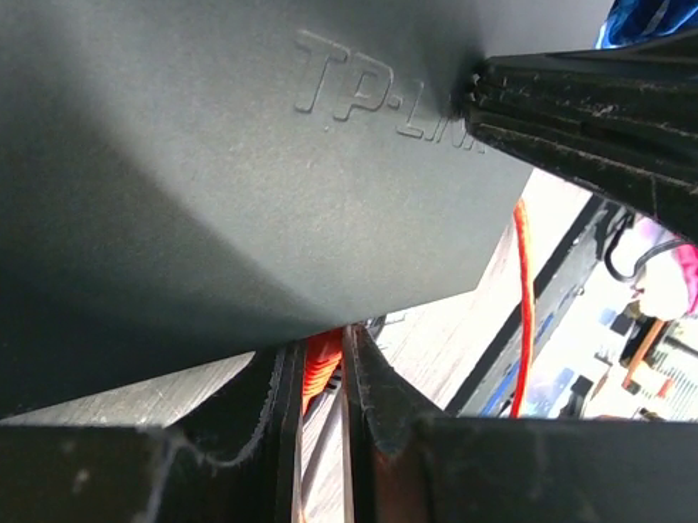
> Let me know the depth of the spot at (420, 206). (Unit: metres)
About 0.124 metres.
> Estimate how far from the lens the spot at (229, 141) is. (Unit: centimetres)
About 7.1 centimetres.
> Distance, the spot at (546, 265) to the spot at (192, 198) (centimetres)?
About 34.3 centimetres.
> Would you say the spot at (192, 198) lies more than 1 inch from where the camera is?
Yes.
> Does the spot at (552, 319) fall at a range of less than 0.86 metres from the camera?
Yes.
